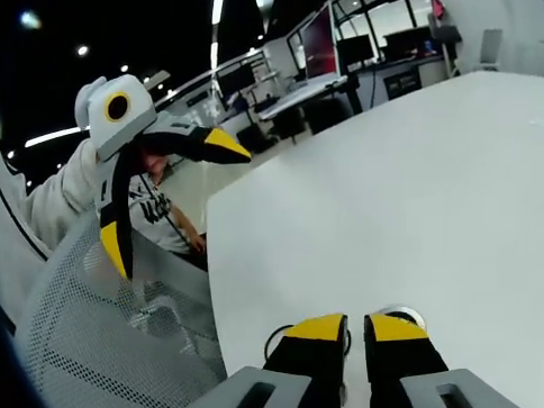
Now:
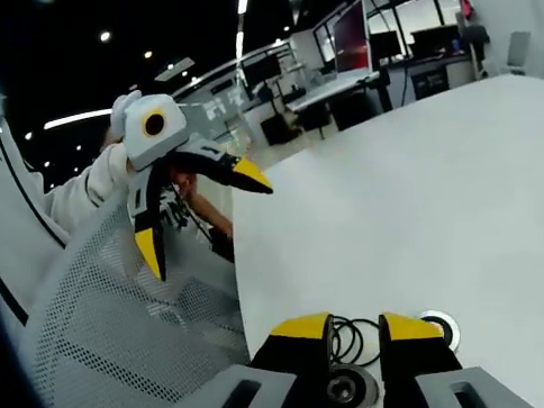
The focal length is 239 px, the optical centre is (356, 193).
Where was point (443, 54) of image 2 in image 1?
[415, 55]
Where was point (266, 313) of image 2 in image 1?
[245, 316]
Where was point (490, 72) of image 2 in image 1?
[463, 70]
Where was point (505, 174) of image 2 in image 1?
[477, 164]
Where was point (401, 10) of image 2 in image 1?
[374, 14]
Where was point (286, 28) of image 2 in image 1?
[259, 37]
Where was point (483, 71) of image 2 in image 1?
[456, 70]
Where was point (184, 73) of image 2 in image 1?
[160, 86]
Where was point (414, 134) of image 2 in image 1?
[385, 133]
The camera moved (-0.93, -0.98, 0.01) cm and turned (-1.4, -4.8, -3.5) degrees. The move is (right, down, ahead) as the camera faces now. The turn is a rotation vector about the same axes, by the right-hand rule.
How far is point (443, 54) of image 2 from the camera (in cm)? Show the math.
Same point in image 1: (415, 55)
Lens distortion: too large to triangulate
Depth by eye ≈ 178.2 cm
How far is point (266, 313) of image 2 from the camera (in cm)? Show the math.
Same point in image 1: (245, 316)
Lens distortion: too large to triangulate
Depth by eye ≈ 20.7 cm
